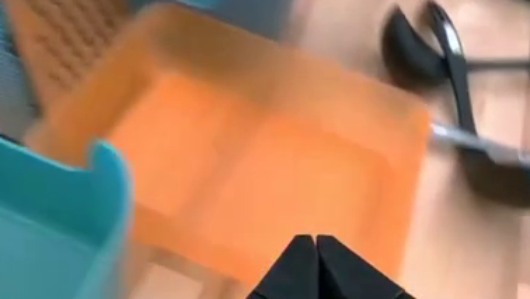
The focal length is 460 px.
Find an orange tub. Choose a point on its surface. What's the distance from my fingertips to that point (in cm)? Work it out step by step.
Where the fingertips would meet: pixel (316, 260), depth ≈ 11.0 cm
Orange tub: pixel (258, 163), depth ≈ 39.3 cm
Forward = object depth - fingertip depth = 39.3 - 11.0 = 28.3 cm
Right of the fingertips ≈ -2.4 cm
Down from the fingertips ≈ -3.4 cm
Straight-line distance = √(forward² + right² + down²) = √(28.3² + (-2.4)² + (-3.4)²) = 28.6 cm
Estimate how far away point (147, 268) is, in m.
0.326
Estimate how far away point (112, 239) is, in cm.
21.1
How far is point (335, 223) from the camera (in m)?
0.373
